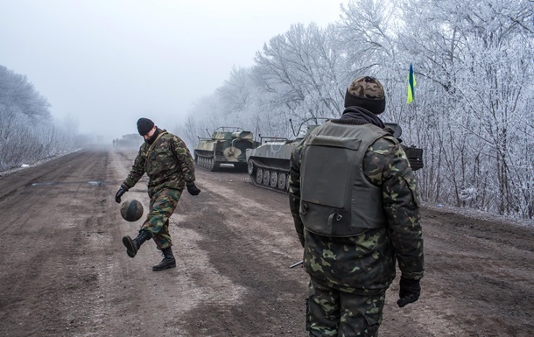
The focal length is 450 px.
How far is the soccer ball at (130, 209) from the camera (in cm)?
475.4
